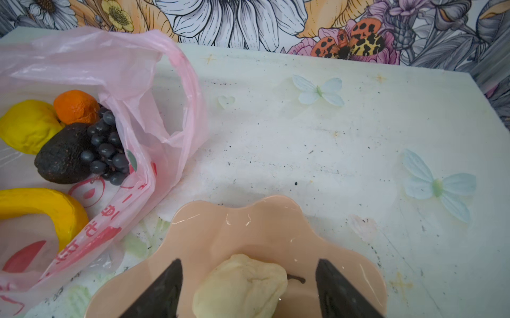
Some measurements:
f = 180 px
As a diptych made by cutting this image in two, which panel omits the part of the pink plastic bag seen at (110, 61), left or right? Right.
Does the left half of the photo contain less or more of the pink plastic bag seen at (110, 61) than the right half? More.
